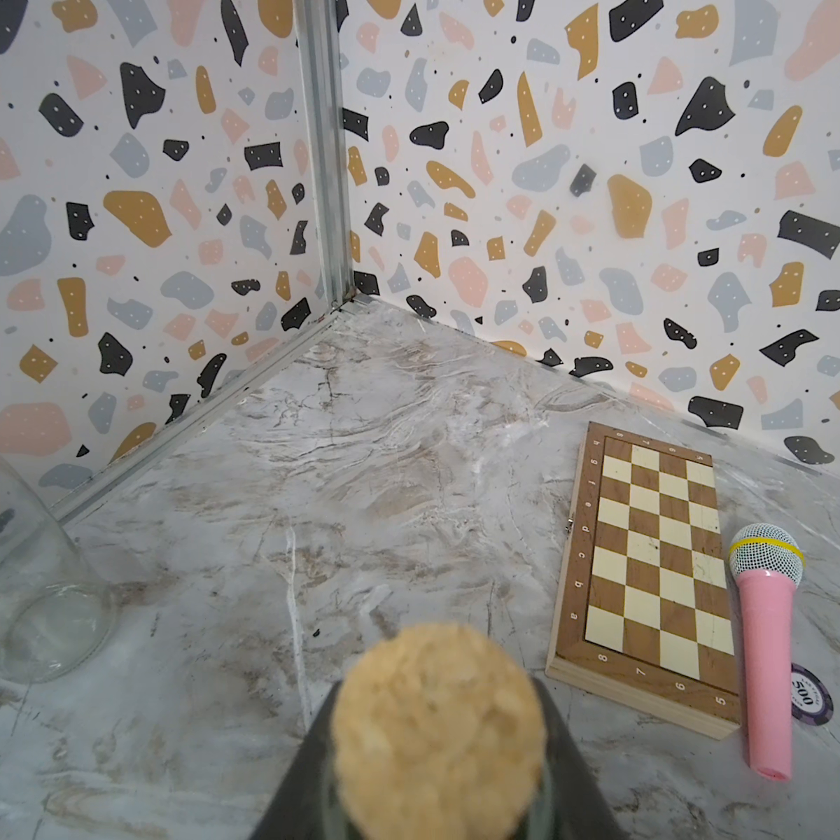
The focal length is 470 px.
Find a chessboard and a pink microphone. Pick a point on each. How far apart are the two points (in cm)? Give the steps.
Chessboard: at (642, 628), depth ≈ 33.5 cm
Pink microphone: at (764, 552), depth ≈ 36.9 cm
Difference in the image plane ≈ 11.8 cm
Depth difference = 36.9 - 33.5 = 3.4 cm
Distance = sqrt(difference in the image plane^2 + depth difference^2) = sqrt(11.8^2 + 3.4^2) = 12.3 cm
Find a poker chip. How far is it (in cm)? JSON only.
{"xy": [810, 698], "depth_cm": 34.0}
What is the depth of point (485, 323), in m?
0.64
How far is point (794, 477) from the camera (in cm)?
49.4
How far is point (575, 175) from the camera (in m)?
0.49
